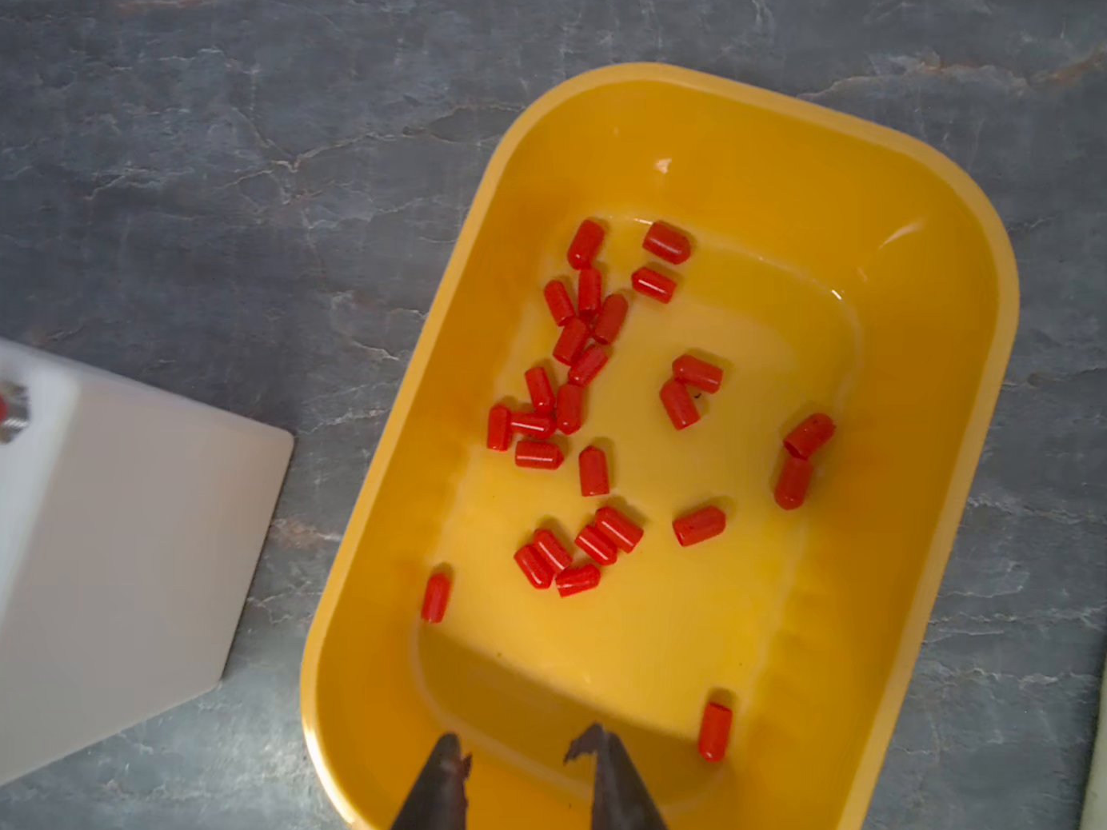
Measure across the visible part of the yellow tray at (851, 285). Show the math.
Real span: about 16.7 cm
Edge pixels: (386, 428), (929, 609)
Apparent span = sqrt((929 - 386)^2 + (609 - 428)^2) = 572 px
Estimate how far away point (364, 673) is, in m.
0.188
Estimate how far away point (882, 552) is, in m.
0.172
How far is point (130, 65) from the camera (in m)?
0.273
